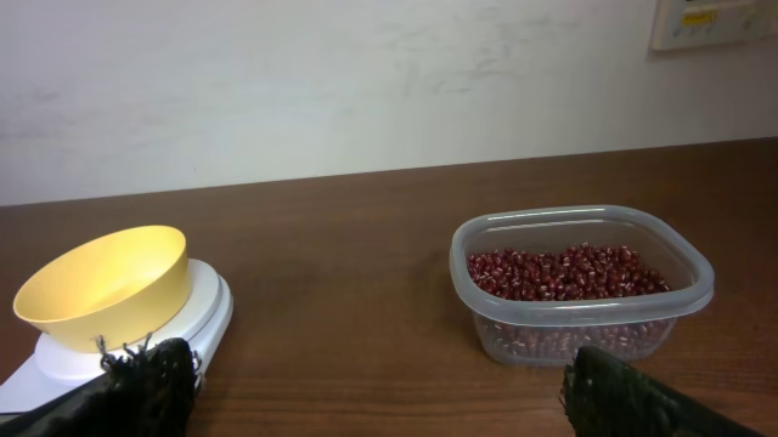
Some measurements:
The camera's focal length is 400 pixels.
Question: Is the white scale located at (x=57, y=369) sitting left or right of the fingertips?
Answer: left

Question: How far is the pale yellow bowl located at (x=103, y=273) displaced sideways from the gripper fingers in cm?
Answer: 25.5 centimetres to the left

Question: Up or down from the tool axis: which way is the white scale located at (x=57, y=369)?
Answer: down

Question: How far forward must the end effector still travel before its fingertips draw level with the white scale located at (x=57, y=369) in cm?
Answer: approx. 14.2 centimetres

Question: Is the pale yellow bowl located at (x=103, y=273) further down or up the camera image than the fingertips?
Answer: up

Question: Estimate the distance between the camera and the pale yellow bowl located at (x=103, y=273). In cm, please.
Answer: approx. 35.1 centimetres

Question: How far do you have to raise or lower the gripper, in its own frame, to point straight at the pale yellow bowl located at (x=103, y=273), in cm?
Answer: 12.0 centimetres down

